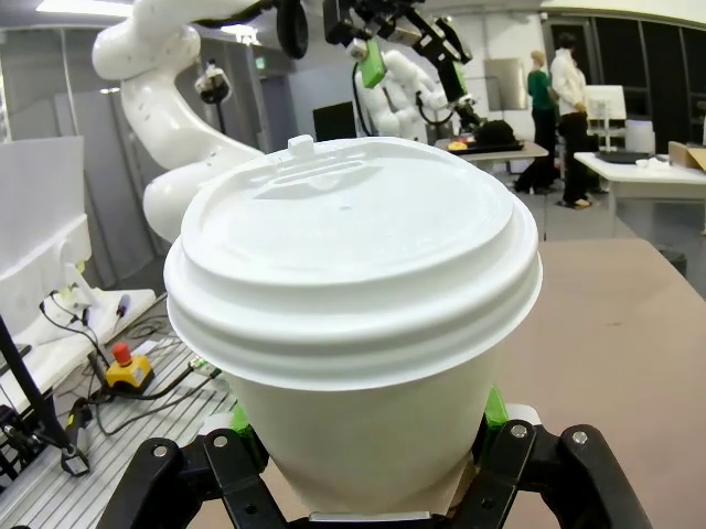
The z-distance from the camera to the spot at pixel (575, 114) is 132.7 in.
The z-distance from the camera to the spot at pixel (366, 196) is 3.4 in.
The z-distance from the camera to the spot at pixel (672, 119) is 175.8 in.
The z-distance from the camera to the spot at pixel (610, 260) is 23.7 in.
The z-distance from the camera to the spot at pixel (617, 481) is 2.8 in.
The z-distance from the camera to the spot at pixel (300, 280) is 2.5 in.
